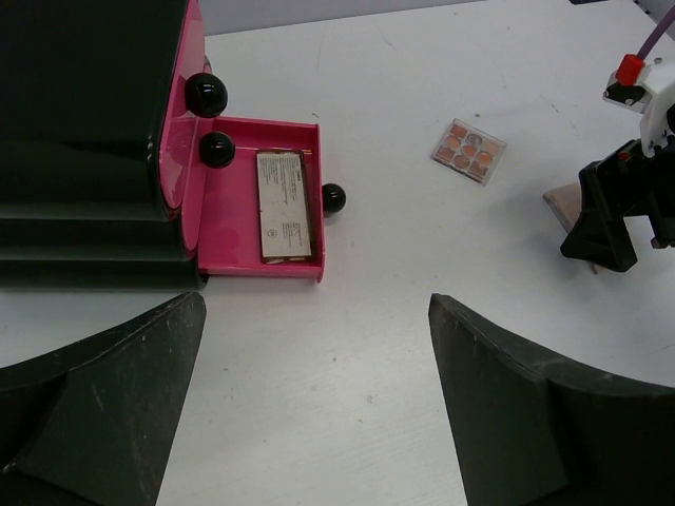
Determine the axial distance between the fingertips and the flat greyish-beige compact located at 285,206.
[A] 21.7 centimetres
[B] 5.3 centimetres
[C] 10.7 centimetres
A
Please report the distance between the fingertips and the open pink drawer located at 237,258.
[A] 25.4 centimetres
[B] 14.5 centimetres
A
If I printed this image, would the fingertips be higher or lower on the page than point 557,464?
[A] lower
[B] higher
B
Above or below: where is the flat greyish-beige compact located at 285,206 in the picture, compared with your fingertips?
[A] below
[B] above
B
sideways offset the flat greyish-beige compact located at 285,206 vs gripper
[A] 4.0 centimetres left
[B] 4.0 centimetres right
A
